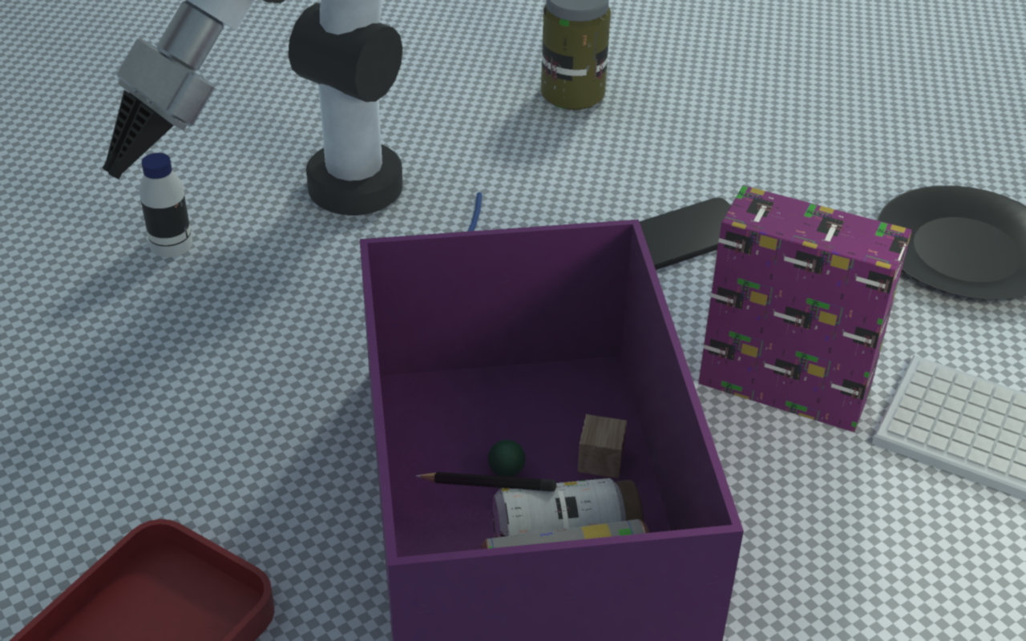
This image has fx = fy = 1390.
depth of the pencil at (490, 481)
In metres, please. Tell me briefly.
It's 1.18m away.

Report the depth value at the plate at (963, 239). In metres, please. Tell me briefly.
Maybe 1.56m.

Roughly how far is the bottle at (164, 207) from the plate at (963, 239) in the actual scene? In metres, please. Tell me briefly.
Around 0.88m, point to point.

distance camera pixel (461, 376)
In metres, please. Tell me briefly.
Around 1.38m.

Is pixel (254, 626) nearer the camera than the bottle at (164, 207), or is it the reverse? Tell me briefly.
Should be pixel (254, 626).

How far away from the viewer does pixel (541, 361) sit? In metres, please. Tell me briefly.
Roughly 1.39m.

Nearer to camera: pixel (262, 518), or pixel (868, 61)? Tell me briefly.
Pixel (262, 518) is closer to the camera.

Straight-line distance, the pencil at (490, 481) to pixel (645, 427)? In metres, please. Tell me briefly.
Approximately 0.20m.

